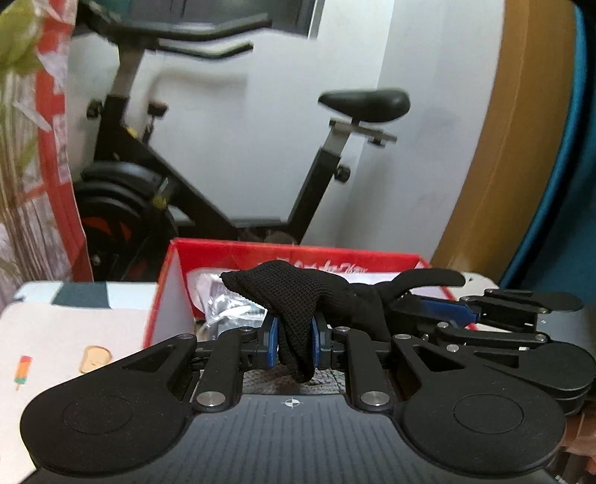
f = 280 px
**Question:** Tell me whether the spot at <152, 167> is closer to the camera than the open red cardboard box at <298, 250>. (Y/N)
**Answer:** N

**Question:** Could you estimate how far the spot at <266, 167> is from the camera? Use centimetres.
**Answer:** About 97.9 centimeters

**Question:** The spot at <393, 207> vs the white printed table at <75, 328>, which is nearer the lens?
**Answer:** The white printed table at <75, 328>

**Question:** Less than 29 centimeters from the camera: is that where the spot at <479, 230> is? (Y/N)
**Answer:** N

